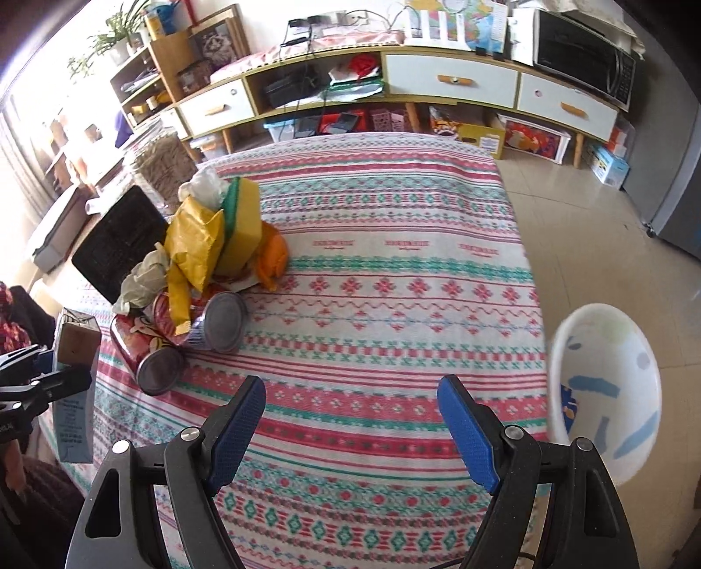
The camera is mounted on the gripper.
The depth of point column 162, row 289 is 20.5cm.
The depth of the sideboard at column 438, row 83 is 66.7cm.
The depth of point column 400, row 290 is 22.0cm.
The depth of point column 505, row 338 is 19.1cm.
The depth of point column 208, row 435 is 7.0cm.
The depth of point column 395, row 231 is 25.2cm.
